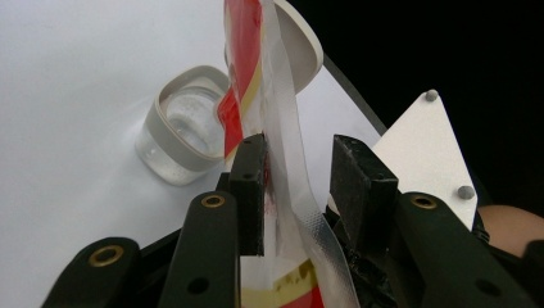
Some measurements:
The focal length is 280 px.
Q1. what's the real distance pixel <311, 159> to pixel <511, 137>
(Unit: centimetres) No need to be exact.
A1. 101

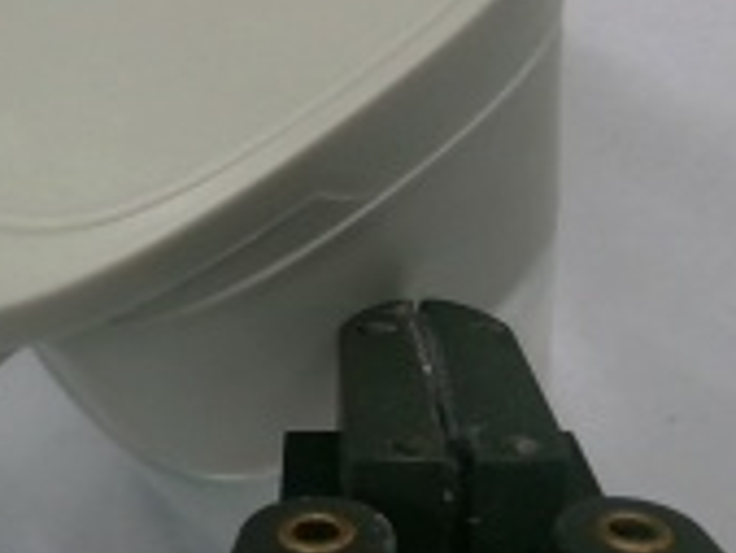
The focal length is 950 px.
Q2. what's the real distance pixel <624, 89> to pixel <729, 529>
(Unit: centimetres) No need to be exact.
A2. 11

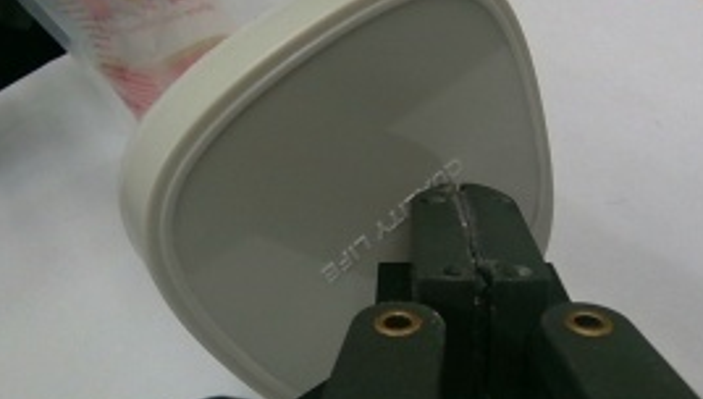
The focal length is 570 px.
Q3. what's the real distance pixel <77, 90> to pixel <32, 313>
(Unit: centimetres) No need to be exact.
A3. 22

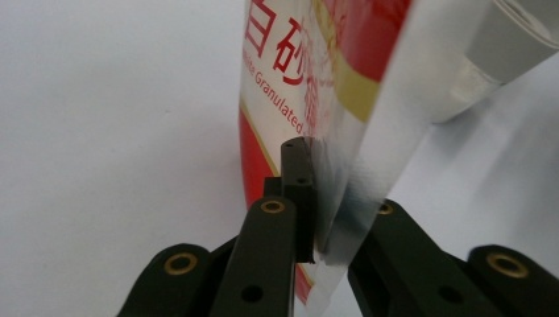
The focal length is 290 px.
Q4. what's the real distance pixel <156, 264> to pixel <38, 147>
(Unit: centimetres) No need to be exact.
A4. 16

